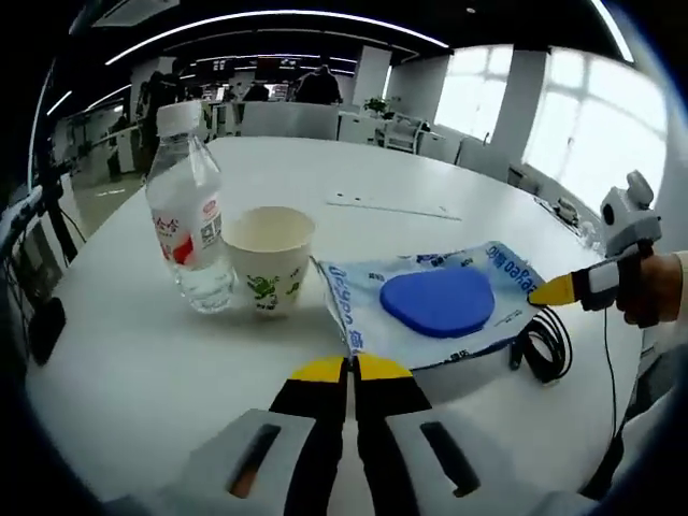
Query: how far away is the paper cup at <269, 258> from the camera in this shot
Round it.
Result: 14 centimeters.
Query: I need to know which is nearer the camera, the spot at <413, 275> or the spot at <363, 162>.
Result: The spot at <413, 275>.
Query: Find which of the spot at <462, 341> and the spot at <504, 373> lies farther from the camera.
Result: The spot at <504, 373>.
